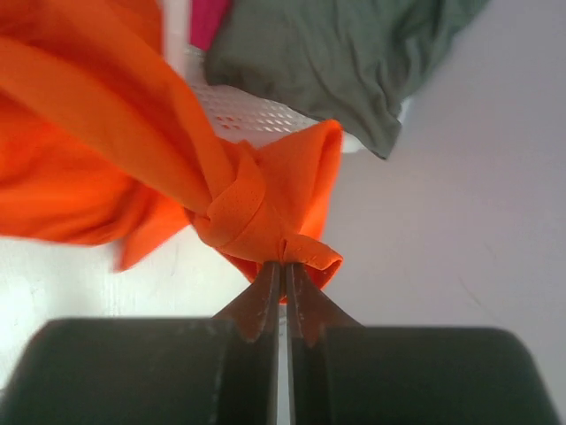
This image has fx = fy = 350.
how far apart the spot at (37, 313) and the spot at (80, 407)
1: 93 centimetres
2: 62 centimetres
3: 139 centimetres
4: 41 centimetres
Answer: 4: 41 centimetres
When you look at this photo, can you tell me which of the two, the spot at (107, 251) or the spot at (204, 312), is positioned farther away from the camera that took it?
1: the spot at (204, 312)
2: the spot at (107, 251)
Answer: 1: the spot at (204, 312)
For this image, is the camera closer to the spot at (179, 393) or not, when compared with the spot at (37, 313)?
1: Yes
2: No
Answer: 1: Yes
